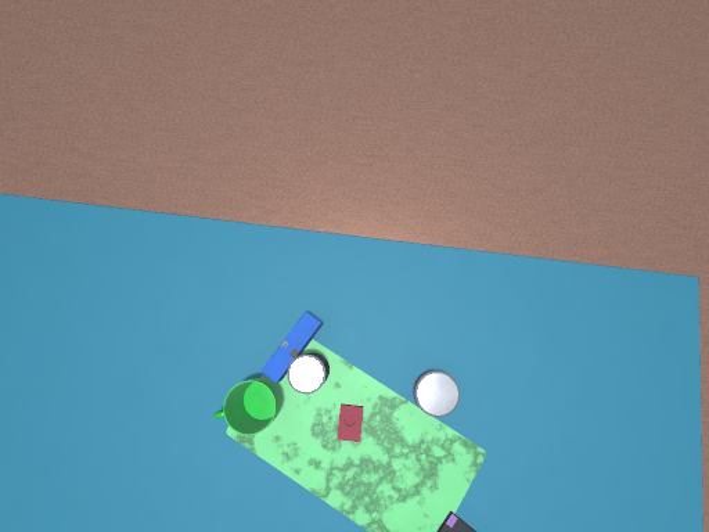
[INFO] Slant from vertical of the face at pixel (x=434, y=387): 90 deg
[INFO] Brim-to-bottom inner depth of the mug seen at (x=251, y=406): 11cm
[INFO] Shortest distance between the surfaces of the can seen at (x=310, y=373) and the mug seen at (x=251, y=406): 3cm
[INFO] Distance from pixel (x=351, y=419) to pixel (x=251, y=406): 20cm
